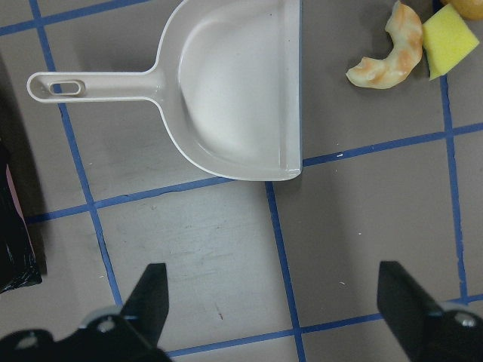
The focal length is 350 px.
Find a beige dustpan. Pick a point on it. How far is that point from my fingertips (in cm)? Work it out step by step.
Where the fingertips would meet: pixel (273, 265), depth ~ 15.9 cm
Beige dustpan: pixel (226, 90), depth ~ 44.3 cm
Forward = object depth - fingertip depth = 44.3 - 15.9 = 28.4 cm
Right of the fingertips ~ -3.8 cm
Down from the fingertips ~ -15.1 cm
Distance = sqrt(forward**2 + right**2 + down**2) = sqrt(28.4**2 + (-3.8)**2 + (-15.1)**2) = 32.4 cm
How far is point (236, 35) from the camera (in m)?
0.432
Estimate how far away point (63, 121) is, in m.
0.456
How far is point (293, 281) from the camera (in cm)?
48.9
